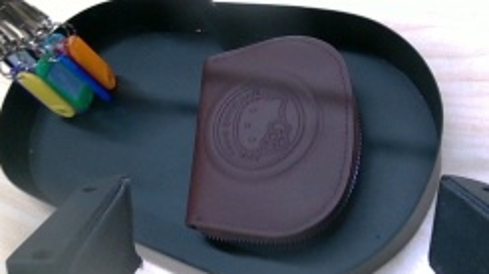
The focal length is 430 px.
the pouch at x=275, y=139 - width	8.8 cm.
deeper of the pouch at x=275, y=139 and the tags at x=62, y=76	The tags.
